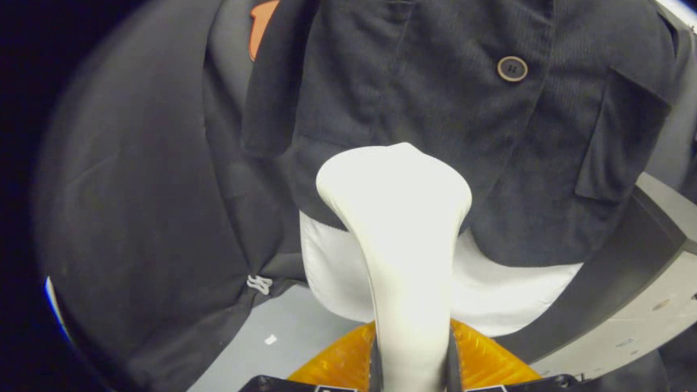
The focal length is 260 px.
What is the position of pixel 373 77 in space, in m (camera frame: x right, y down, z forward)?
(0.013, -0.104, 0.179)

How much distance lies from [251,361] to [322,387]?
1.066 m

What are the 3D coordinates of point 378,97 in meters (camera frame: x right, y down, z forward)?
(0.019, -0.087, 0.183)

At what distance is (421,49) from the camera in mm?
155

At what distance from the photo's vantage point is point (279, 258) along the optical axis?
1.083 metres

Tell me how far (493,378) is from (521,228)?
0.165 meters

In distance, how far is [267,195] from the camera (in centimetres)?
92.3

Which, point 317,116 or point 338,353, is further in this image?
point 317,116

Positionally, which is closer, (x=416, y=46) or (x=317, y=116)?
(x=416, y=46)

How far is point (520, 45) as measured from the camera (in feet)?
0.400

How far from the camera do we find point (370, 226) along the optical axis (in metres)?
0.125

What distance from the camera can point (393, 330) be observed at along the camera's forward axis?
0.323ft

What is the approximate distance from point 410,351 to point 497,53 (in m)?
0.216

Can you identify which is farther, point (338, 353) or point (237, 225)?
point (237, 225)

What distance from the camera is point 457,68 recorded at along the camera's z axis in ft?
0.487

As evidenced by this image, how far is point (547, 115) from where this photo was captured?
14.3cm

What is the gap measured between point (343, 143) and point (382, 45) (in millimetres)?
97
